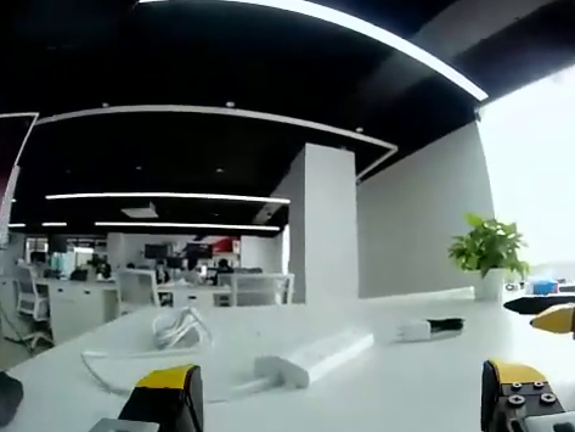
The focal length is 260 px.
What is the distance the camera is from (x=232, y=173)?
4810mm

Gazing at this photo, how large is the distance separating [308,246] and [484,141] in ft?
8.893

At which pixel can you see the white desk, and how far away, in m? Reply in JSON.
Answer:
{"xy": [398, 428], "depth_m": 0.141}

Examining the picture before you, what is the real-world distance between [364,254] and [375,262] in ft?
1.275

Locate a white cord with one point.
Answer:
(179, 331)

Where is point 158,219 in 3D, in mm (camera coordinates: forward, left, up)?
(5571, 3073, 2)

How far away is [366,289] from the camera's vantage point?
420.4 centimetres

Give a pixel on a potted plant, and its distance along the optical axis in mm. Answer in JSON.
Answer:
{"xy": [489, 252], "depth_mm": 760}

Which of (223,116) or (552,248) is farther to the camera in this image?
(223,116)

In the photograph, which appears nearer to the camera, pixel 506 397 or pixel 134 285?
pixel 506 397

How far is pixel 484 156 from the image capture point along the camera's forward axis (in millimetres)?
2121

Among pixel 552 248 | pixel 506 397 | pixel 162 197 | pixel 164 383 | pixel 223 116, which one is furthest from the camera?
pixel 162 197

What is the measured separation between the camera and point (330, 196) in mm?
3875

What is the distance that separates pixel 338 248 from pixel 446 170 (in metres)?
1.929

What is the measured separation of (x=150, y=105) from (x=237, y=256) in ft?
12.692

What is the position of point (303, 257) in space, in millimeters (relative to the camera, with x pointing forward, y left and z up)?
(3697, -226, -598)

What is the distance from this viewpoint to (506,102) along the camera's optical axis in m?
1.767

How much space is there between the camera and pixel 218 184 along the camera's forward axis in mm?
5182

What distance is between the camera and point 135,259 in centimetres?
501.0

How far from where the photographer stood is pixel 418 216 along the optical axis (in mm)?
3152
